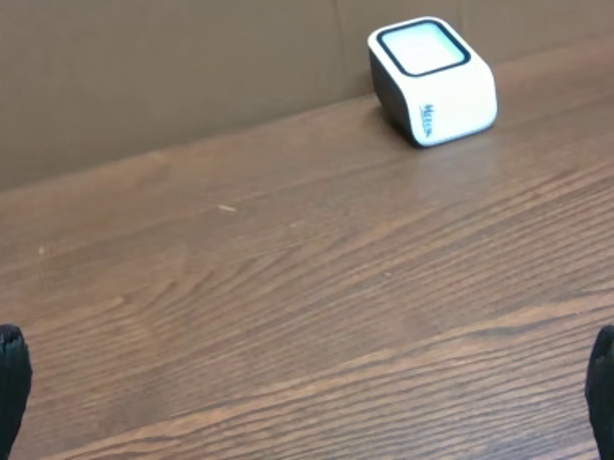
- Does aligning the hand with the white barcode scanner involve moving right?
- yes
